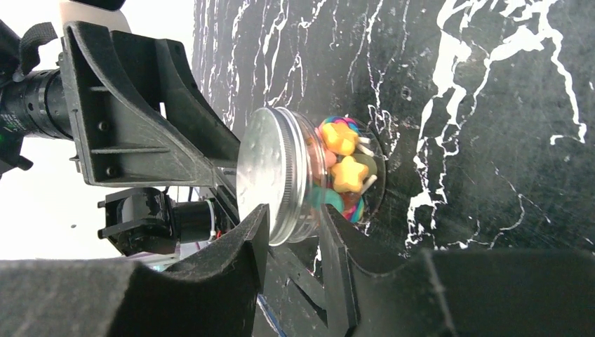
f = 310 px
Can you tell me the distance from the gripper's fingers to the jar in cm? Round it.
approximately 3 cm
